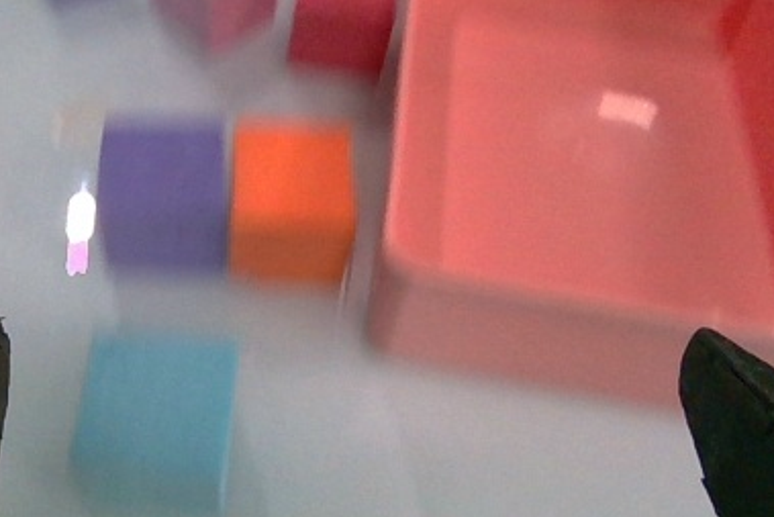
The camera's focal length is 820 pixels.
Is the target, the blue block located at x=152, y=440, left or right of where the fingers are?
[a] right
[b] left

[b] left

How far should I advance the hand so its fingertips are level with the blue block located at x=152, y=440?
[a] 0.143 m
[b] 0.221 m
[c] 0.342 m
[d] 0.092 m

[a] 0.143 m

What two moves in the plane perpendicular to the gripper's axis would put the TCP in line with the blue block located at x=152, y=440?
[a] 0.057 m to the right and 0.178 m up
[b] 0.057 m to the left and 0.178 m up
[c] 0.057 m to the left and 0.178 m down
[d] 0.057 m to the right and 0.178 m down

[c] 0.057 m to the left and 0.178 m down

